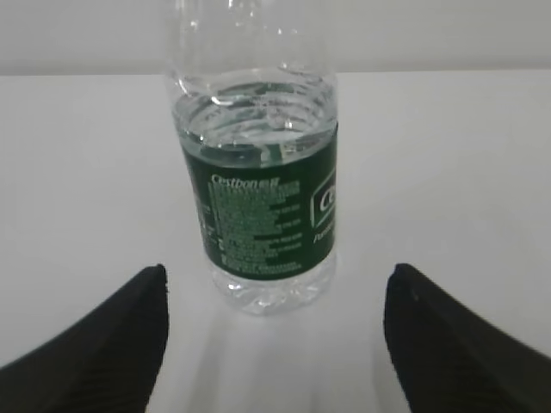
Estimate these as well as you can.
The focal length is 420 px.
Q: Going straight, would the gripper come within 34 mm of the bottle?
A: yes
Q: Hey, is the dark green label at most 10 mm away from the gripper's fingertips if you measure in a straight line?
A: no
